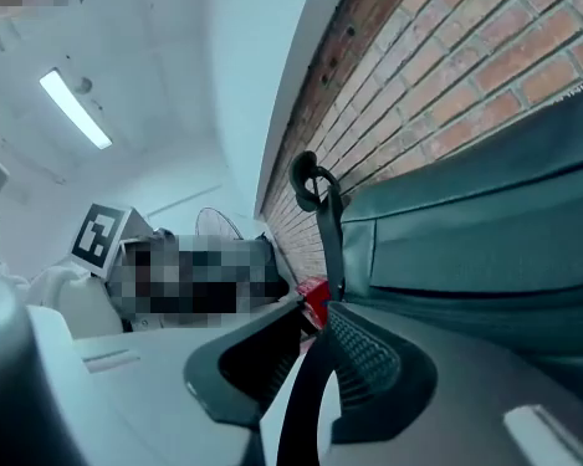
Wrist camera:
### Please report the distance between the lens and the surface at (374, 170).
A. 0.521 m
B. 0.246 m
A

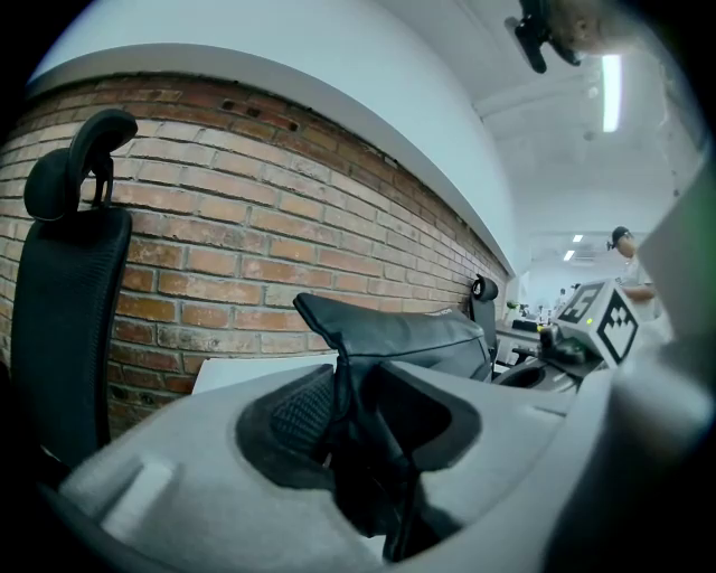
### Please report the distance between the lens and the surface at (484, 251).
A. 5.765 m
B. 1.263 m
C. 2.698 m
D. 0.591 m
B

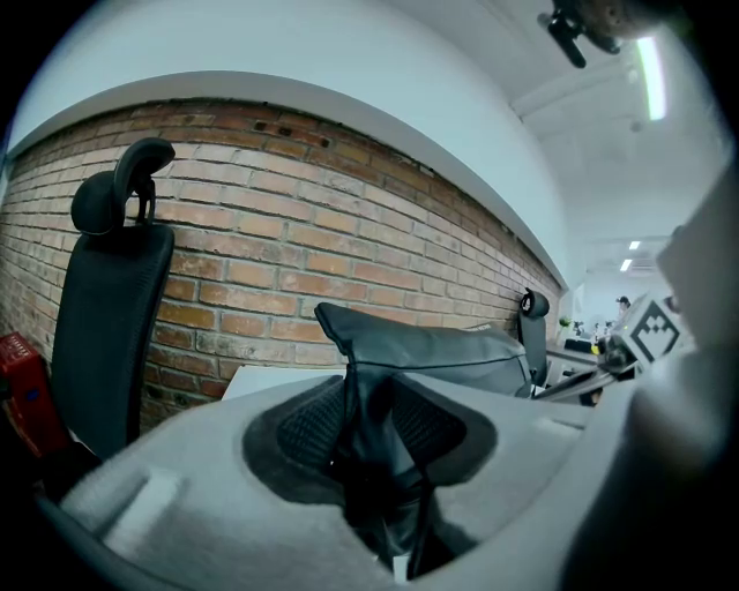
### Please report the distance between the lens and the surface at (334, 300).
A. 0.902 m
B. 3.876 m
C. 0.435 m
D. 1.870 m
C

